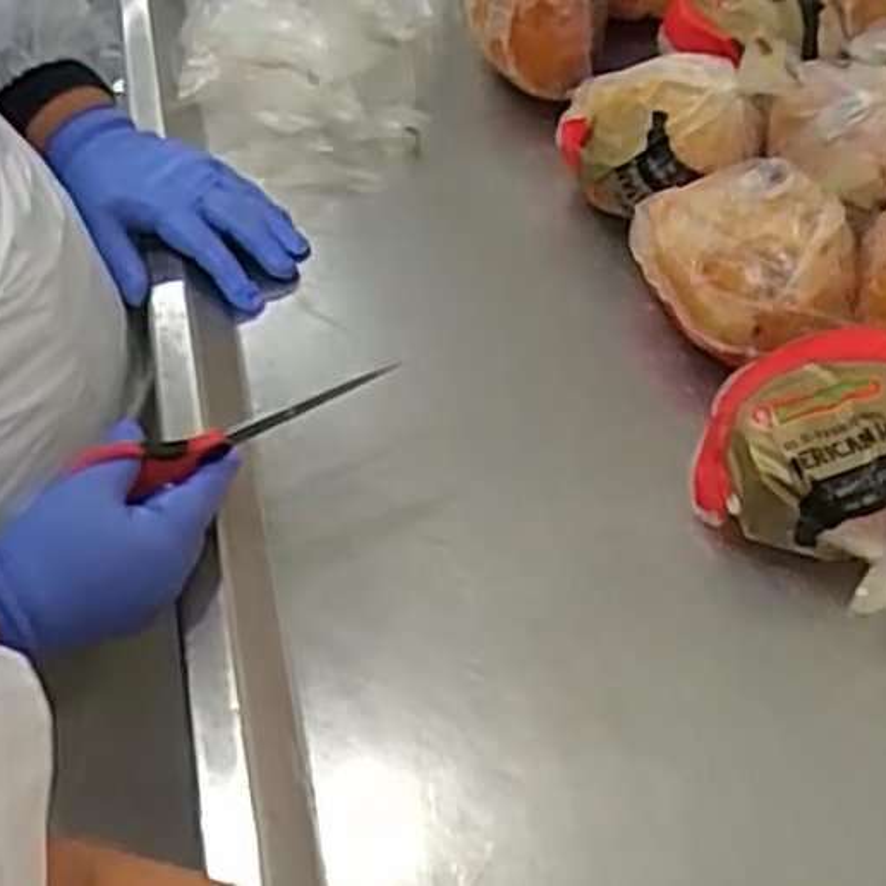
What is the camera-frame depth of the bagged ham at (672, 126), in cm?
78.6
